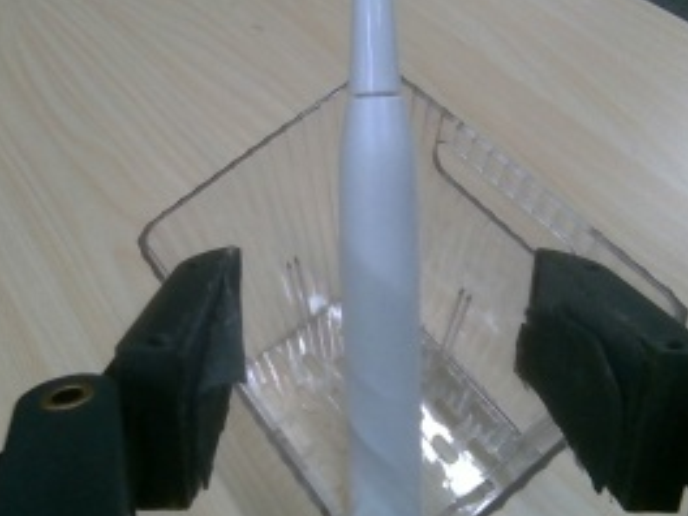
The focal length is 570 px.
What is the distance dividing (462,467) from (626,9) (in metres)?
0.31

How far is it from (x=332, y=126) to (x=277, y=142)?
0.02 metres

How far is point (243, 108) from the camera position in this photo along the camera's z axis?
324mm

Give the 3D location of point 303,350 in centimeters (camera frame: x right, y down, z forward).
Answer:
(-1.7, 4.0, 24.4)

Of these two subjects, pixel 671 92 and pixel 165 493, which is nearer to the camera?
pixel 165 493

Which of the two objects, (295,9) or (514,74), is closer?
(514,74)

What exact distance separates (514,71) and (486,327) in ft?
0.62

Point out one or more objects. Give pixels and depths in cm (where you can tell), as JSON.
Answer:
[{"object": "clear plastic container", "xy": [212, 199]}, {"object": "white electric toothbrush", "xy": [381, 264], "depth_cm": 15.7}]

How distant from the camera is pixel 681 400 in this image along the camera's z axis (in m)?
0.07

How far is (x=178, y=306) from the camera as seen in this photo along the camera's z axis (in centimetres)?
8.0

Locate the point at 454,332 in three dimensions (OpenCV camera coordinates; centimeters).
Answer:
(4.4, 3.0, 22.8)

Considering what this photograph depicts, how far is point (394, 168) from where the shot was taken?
154mm

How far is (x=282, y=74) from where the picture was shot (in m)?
0.34

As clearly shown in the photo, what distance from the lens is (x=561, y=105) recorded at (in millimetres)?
318

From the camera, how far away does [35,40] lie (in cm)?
36.2

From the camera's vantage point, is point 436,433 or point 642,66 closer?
point 436,433

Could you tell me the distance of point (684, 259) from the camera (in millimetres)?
266

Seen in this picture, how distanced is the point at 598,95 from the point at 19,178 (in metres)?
0.33
